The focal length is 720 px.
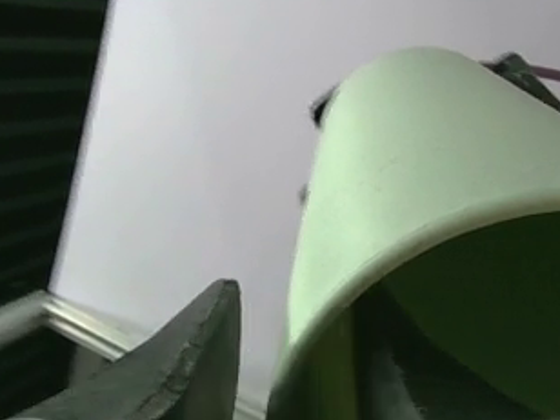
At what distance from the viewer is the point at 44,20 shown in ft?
11.015

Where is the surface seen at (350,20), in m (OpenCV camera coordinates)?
(0.077, -0.207, 0.778)

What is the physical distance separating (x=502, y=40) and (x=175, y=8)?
389 millimetres

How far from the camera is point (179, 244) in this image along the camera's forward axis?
957 millimetres

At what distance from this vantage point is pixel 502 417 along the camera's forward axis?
0.075 metres

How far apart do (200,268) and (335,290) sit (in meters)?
0.848

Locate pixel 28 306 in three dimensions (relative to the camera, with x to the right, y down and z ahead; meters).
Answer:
(-0.359, 0.138, 1.052)

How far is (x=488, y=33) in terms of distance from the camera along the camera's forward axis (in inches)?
28.33

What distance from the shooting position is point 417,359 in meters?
0.096

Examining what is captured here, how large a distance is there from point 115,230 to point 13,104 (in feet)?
8.527

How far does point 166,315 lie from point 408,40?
49.8cm

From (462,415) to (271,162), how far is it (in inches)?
31.28

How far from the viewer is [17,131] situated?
3.398m

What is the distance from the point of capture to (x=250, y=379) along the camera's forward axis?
0.965m

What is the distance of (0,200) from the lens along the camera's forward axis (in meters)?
3.424

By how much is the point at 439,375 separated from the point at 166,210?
0.877 meters

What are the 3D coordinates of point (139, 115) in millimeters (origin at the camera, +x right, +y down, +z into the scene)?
(-179, -121, 930)

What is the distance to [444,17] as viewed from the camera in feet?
2.407
